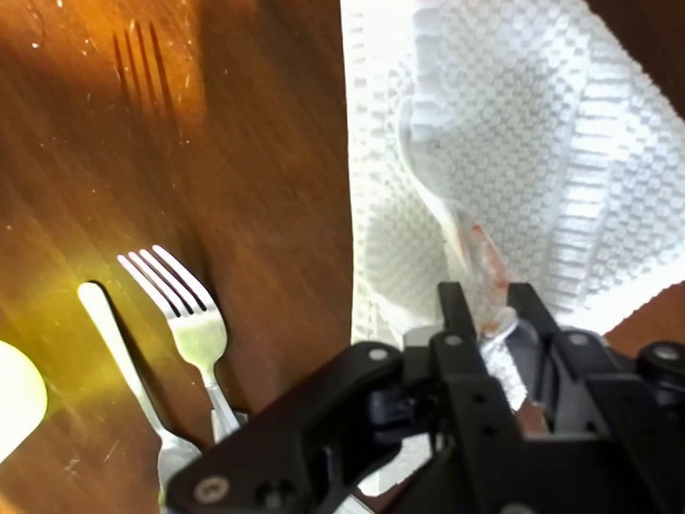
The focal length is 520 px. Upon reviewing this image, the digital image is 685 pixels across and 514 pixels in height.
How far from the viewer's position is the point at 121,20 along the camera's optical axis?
0.223 m

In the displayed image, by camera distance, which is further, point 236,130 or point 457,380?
point 236,130

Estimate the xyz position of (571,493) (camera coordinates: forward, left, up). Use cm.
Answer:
(7.8, -3.6, -3.7)

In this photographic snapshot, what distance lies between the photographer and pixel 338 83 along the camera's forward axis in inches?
8.26

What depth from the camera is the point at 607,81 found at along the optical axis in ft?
0.523

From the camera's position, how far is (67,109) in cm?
24.1

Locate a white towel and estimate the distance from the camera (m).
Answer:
(500, 129), 0.177 m

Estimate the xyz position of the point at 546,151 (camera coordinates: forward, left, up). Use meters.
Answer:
(0.171, -0.069, 0.035)

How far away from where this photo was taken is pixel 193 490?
0.083 m

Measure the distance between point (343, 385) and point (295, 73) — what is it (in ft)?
0.478

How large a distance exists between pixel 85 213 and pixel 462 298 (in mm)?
187

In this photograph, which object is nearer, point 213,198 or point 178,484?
point 178,484

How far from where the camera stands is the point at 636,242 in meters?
0.165

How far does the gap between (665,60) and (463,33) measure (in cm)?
7.4

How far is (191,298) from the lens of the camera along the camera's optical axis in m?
0.250

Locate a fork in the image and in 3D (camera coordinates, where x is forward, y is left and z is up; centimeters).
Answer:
[200,335], at (25.6, 6.7, -3.8)

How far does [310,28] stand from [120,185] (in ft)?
0.365

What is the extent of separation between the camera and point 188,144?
233mm

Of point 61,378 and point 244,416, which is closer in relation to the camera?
point 244,416
